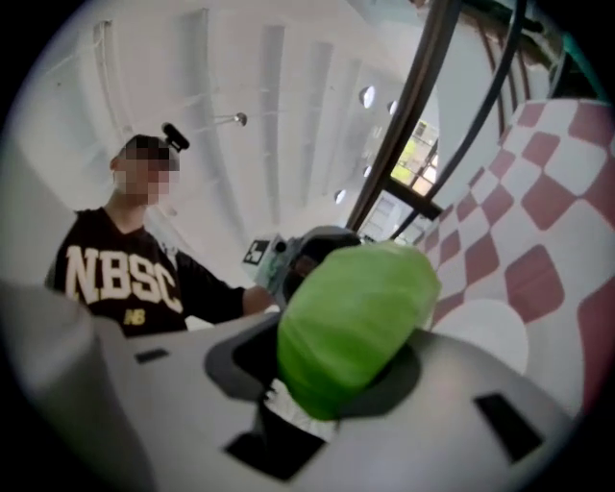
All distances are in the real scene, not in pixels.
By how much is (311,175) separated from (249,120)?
3.130 meters

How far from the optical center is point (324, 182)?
19.827 ft

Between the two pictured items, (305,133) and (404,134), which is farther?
(305,133)

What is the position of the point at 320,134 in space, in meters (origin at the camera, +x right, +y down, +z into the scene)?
(0.303, -3.465, 3.960)

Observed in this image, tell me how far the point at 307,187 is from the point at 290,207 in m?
1.014

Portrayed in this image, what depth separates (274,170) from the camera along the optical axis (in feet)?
12.279

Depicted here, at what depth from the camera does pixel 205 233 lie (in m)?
3.026

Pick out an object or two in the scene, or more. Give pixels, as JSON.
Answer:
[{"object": "dish", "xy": [490, 336]}, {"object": "cabbage", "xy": [356, 316]}]

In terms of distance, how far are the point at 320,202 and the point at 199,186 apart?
510.7cm

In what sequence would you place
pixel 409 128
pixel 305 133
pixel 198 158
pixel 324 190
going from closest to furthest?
pixel 409 128 → pixel 198 158 → pixel 305 133 → pixel 324 190

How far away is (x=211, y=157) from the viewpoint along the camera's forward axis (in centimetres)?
217.2

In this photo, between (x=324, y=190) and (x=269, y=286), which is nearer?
(x=269, y=286)

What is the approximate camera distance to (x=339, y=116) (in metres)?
3.975

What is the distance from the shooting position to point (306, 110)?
10.167 ft

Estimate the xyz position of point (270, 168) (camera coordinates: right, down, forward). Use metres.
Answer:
(-1.122, -2.071, 3.689)

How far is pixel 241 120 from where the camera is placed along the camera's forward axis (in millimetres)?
1455

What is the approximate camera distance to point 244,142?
2.583 m

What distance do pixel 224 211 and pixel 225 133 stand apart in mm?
1802
